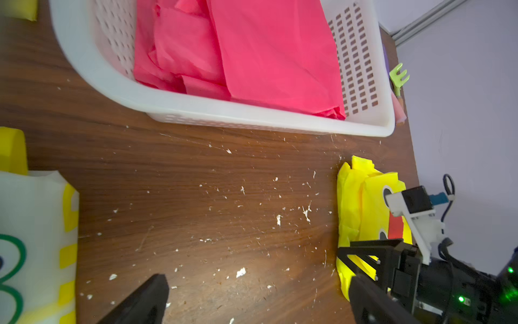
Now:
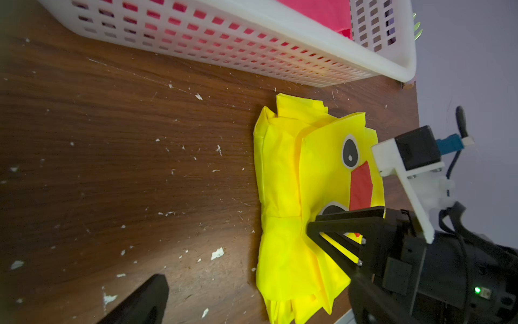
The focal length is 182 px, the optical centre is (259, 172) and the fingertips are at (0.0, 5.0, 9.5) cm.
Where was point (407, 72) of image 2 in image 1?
[387, 130]
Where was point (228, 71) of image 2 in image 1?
[249, 130]
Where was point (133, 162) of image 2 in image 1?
[184, 202]
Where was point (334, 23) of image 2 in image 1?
[327, 102]
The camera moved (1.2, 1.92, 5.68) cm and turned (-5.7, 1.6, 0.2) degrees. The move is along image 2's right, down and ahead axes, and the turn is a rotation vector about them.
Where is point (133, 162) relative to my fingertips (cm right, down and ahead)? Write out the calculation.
Same point in image 1: (184, 202)
Lens distortion: small
With the camera's turn undone = (184, 202) rotated by (5.7, -1.6, -0.2) degrees = (179, 184)
Disparity in x = 179 - 133 = 46 px
Pixels from centre = 179 - 259 = -80 px
Depth = (focal length * move right - pixels from centre * move ahead) / disparity = (182 * 1.2 - (-80) * 5.68) / 46 = (218.4 - (-454.4)) / 46 = 672.8 / 46 = 14.6 cm
Right of the camera = (x - centre x) * depth / focal length = (133 - 259) * 14.6 / 182 = -10.1 cm
Down from the camera = (y - centre y) * depth / focal length = (162 - 172) * 14.6 / 182 = -0.8 cm
Offset = (right, down, depth) - fingertips = (-10.1, -0.8, 14.6) - (0.0, 5.0, 9.5) = (-10.1, -5.8, 5.1) cm
Between the fingers? no
